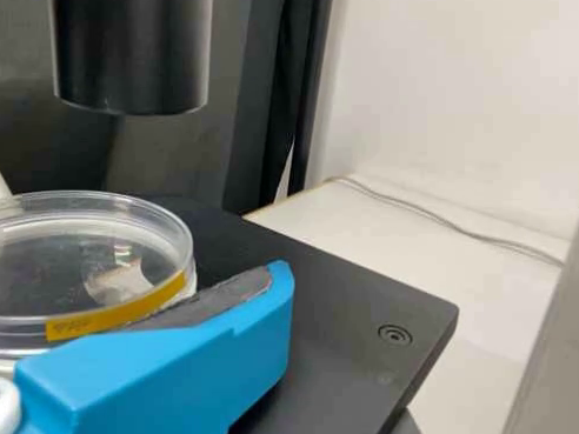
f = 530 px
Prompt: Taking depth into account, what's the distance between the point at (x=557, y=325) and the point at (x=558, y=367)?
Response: 1 cm.

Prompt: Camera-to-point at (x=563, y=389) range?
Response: 10 cm.

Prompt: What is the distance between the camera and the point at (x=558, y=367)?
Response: 10 cm.

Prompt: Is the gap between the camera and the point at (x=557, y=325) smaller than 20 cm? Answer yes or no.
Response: Yes.

